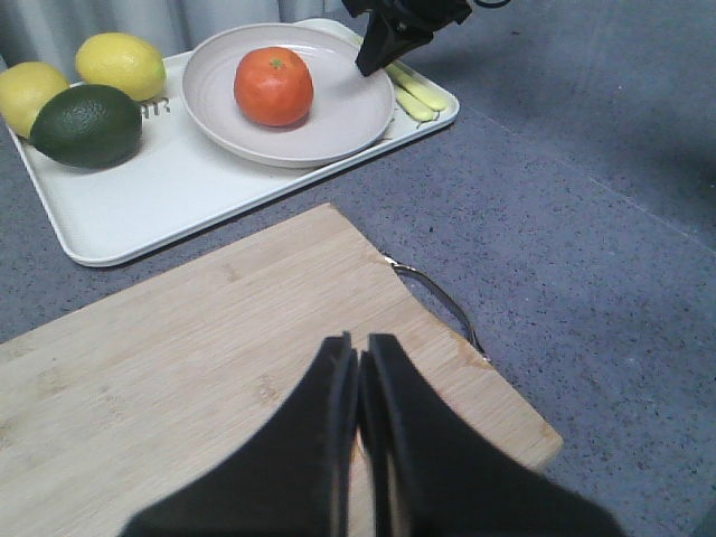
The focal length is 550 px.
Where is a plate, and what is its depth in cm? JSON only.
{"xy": [351, 109], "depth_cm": 55.6}
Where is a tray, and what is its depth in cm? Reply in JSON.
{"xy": [113, 215], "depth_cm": 44.2}
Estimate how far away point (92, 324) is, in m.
0.351
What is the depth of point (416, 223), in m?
0.443
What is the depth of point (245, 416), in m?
0.309
